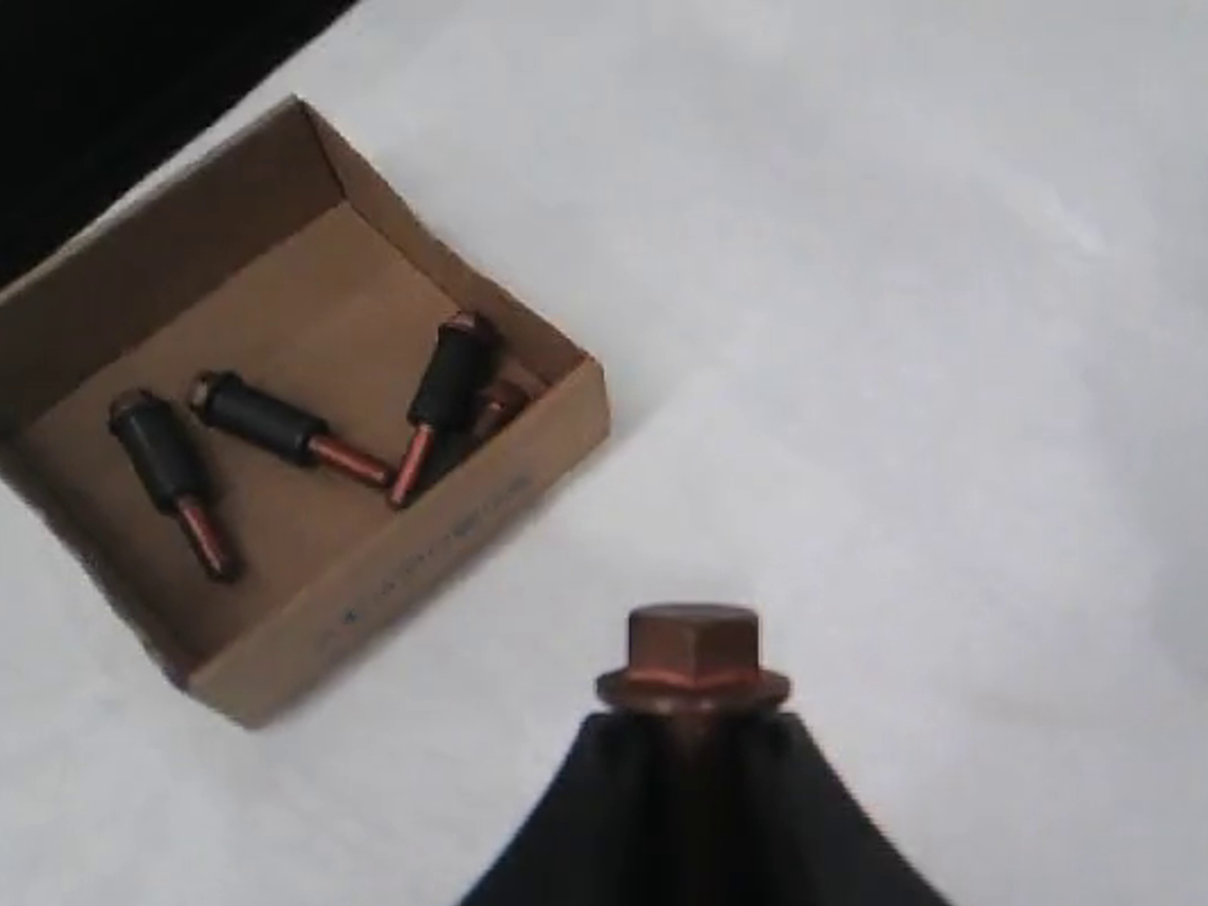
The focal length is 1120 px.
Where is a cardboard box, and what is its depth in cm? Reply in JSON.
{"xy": [405, 534], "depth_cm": 31.0}
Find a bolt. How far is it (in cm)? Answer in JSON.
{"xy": [691, 659], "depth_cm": 11.0}
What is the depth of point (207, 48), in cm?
42.9
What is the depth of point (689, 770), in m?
0.107
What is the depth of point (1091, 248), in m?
0.391
